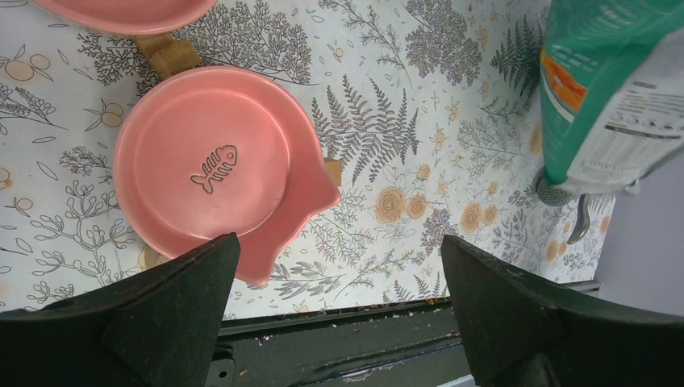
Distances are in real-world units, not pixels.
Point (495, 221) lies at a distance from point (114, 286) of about 487 mm.
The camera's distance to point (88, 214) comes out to 224 mm.
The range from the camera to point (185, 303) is 99 mm.
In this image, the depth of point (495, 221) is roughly 490 mm.
